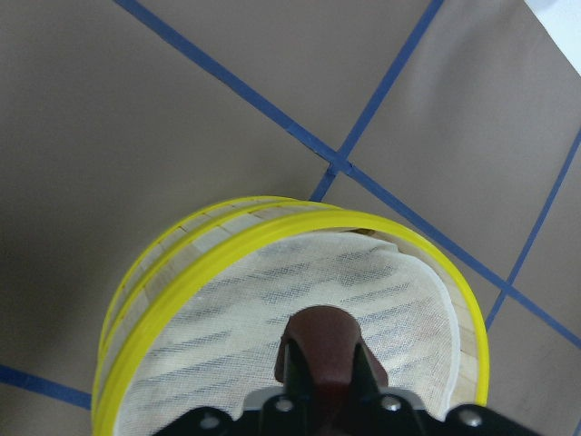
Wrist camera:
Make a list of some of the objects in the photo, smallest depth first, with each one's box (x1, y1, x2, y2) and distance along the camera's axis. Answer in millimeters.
yellow rimmed round basket: [92, 196, 489, 436]; 216 mm
white cloth: [116, 233, 459, 436]; 224 mm

